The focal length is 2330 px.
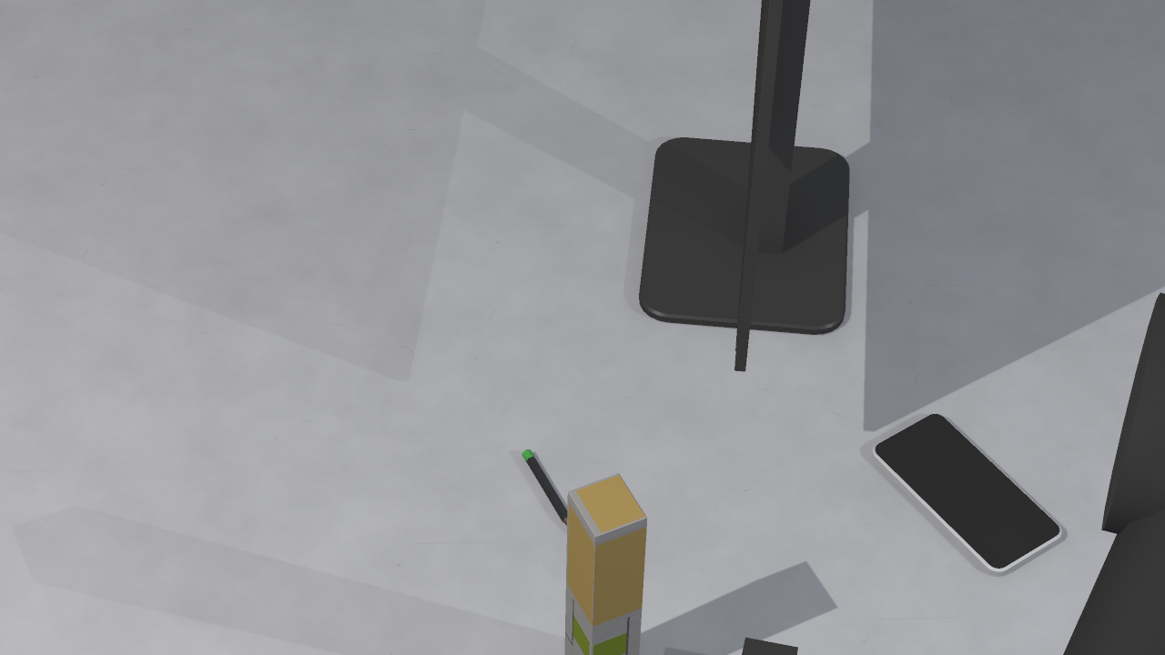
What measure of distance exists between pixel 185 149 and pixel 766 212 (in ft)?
1.70

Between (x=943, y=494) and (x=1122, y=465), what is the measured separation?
825 mm

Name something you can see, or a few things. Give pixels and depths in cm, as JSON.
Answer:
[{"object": "monitor", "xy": [715, 207], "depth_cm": 198.7}]

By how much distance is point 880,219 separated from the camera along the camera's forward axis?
6.546 ft

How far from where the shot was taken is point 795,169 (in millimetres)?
2022

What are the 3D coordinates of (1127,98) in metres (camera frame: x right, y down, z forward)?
(0.494, -0.207, 2.109)

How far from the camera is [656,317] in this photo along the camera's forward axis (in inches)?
75.00

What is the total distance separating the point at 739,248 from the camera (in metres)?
1.95

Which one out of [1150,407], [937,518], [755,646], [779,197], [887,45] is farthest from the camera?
[887,45]

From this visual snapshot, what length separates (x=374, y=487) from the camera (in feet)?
5.85

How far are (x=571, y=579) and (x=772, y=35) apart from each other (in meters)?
0.40

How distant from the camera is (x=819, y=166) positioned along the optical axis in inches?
79.74

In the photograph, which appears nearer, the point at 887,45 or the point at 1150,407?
the point at 1150,407

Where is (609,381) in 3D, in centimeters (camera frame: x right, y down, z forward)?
(2.1, 4.3, 186.2)

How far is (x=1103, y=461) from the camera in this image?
181.3 cm

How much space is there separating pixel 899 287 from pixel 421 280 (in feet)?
1.31

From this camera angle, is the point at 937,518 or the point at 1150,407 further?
the point at 937,518

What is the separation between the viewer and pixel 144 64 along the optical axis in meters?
2.12
